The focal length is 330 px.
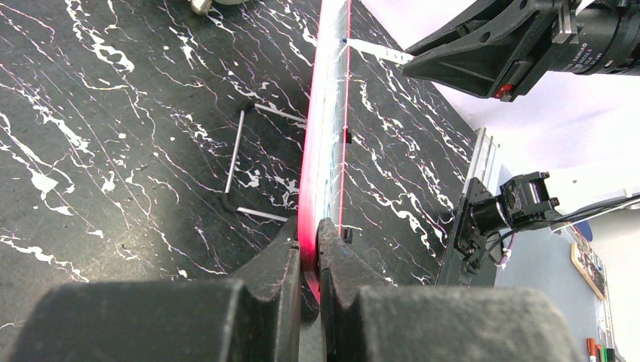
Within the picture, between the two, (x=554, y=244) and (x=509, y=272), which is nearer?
(x=509, y=272)

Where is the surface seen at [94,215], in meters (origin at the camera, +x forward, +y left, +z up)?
(0.292, 0.198, -0.028)

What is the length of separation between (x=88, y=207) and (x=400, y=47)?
678mm

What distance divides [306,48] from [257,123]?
19.5cm

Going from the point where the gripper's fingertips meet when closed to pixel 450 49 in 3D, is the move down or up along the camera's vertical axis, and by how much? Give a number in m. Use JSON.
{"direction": "up", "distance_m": 0.127}

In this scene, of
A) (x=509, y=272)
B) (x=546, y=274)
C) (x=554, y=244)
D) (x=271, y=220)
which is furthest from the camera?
(x=554, y=244)

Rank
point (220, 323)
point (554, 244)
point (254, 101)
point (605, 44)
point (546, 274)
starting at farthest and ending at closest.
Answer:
point (554, 244) → point (546, 274) → point (254, 101) → point (605, 44) → point (220, 323)

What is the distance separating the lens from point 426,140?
0.647 m

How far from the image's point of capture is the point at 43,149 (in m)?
0.287

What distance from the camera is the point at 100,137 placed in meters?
0.318

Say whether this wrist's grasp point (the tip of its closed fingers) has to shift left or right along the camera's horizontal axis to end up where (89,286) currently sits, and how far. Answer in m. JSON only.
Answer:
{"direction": "left", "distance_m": 0.021}

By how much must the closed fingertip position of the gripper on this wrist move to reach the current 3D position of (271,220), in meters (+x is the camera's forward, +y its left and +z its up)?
(0.240, 0.049, -0.026)

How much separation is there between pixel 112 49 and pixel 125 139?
0.111m

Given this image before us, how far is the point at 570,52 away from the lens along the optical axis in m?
0.231

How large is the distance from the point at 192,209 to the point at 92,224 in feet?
0.292

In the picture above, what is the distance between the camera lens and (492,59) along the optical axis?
0.255 meters

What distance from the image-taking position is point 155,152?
34.2 cm

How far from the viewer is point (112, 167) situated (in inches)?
12.35

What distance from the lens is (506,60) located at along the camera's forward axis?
249 mm

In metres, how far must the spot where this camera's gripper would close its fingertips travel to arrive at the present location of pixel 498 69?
0.217

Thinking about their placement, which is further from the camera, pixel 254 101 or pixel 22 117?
pixel 254 101

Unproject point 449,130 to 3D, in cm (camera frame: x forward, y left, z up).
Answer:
(71.5, -29.8, 11.8)

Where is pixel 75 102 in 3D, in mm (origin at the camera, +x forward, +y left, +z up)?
(316, 234, 81)

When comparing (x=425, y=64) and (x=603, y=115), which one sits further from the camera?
(x=603, y=115)

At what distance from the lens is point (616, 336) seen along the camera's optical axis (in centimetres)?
82.2

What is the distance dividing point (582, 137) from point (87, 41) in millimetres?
921

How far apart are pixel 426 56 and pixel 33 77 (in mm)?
363
